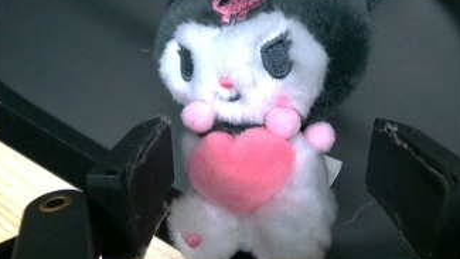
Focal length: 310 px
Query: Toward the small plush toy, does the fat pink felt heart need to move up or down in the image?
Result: up
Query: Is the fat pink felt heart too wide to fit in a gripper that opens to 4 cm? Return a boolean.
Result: false
